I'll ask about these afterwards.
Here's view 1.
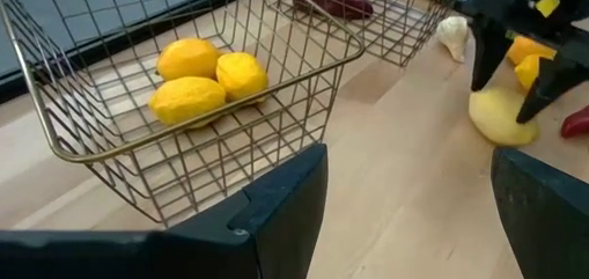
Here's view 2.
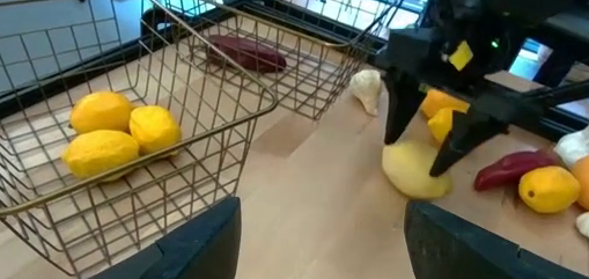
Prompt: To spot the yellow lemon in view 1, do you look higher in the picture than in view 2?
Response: yes

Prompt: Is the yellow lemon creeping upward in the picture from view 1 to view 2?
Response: no

